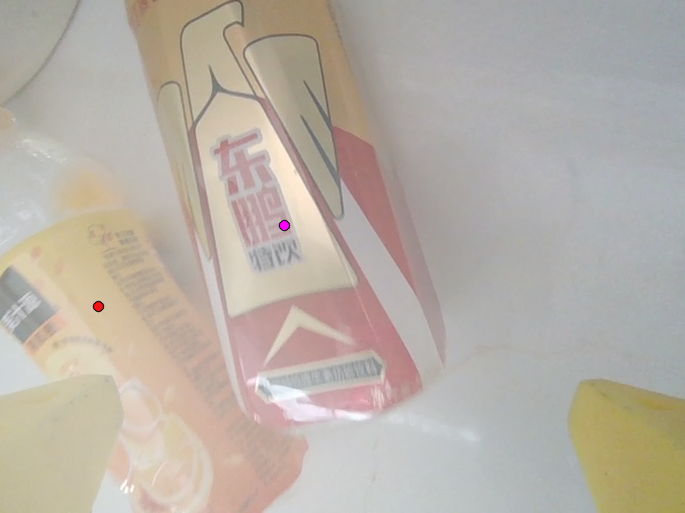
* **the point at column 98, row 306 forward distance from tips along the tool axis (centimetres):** 5.6
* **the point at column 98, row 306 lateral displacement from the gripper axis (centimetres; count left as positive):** +8.3
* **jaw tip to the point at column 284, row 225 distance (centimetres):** 4.6
